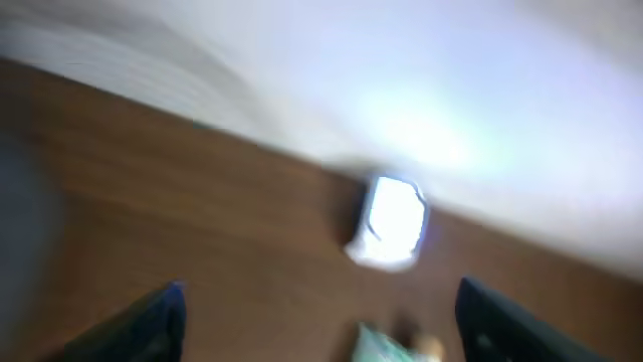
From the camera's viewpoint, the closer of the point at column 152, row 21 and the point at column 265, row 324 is the point at column 152, row 21.
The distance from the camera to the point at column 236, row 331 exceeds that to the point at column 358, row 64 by 65 mm.
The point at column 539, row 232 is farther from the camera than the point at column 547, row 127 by 286 mm.
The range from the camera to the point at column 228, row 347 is 409 mm.
